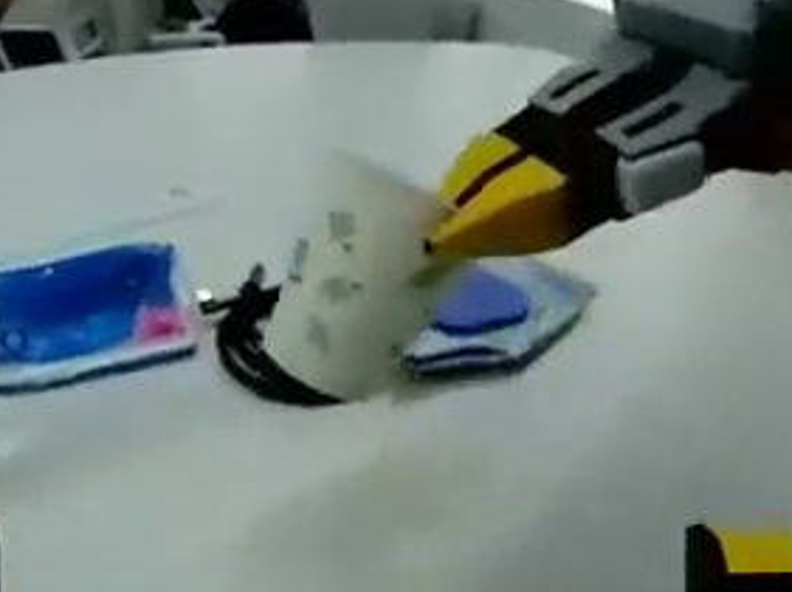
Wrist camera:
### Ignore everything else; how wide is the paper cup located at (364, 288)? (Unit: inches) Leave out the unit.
2.1

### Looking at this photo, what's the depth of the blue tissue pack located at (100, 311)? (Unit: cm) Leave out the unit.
36.3

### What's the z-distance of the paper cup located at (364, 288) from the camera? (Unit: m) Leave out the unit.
0.204

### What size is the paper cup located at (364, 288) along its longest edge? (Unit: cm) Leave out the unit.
8.2

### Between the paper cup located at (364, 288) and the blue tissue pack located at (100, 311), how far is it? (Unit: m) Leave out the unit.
0.239

